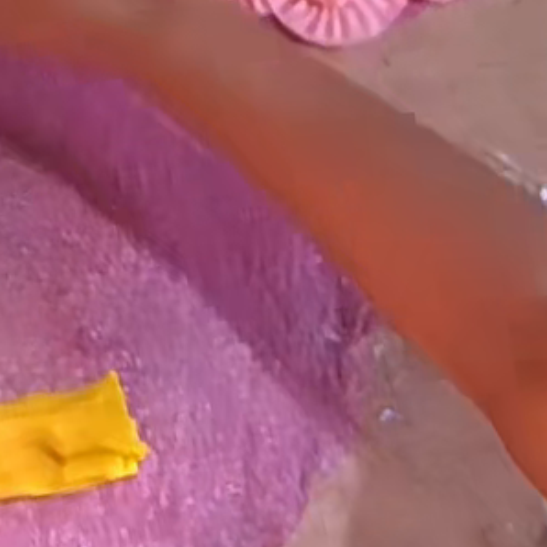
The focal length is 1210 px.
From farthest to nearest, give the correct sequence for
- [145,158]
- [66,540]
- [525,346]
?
1. [145,158]
2. [66,540]
3. [525,346]

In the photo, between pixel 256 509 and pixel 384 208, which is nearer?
pixel 384 208

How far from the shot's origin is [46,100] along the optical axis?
607 mm

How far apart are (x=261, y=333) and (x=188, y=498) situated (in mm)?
88

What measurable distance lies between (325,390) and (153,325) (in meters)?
0.089

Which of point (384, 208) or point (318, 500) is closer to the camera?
point (384, 208)

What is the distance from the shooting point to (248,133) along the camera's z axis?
19.12 inches

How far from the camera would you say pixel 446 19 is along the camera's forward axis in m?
0.656

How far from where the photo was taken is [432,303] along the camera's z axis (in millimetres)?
460

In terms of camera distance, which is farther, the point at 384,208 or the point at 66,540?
the point at 66,540

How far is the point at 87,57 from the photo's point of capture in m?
0.509

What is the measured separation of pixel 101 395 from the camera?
53.8 centimetres

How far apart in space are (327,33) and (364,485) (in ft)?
0.775

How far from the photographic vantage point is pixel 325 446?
0.578 metres

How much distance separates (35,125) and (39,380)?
0.131m

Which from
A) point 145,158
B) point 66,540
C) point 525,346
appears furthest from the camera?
point 145,158

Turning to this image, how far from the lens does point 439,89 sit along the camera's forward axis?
2.119 feet

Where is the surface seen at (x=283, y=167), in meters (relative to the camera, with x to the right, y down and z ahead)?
(0.004, -0.042, 0.484)

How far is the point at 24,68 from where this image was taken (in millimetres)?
610

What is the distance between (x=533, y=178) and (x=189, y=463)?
0.229 meters

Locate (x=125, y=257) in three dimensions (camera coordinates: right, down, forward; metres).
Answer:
(-0.073, -0.008, 0.594)

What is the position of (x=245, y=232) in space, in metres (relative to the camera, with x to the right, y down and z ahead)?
(-0.014, -0.020, 0.603)

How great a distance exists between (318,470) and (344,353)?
0.059 meters
